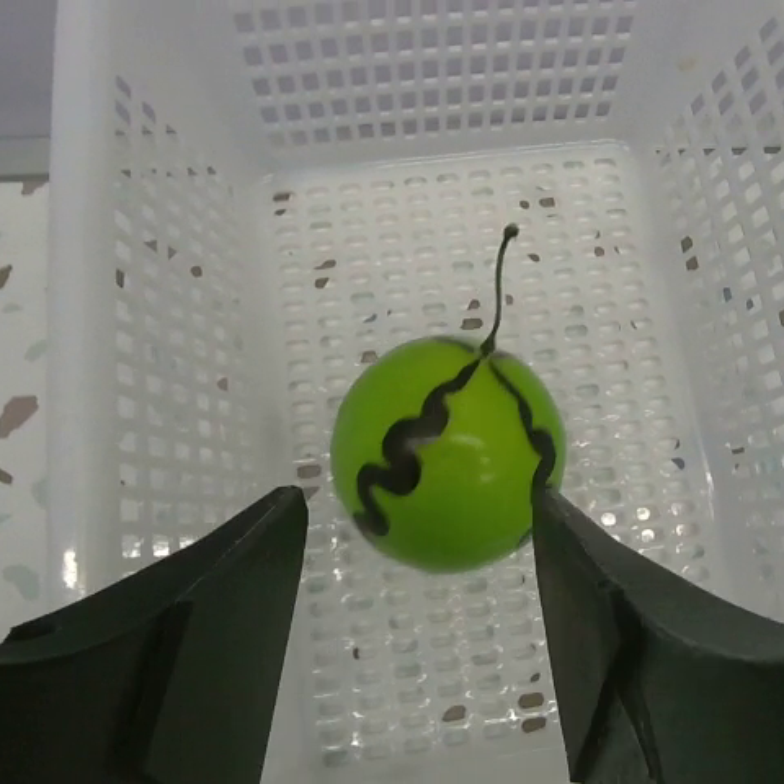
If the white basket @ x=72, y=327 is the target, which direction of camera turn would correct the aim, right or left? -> left
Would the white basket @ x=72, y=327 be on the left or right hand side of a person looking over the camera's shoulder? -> left
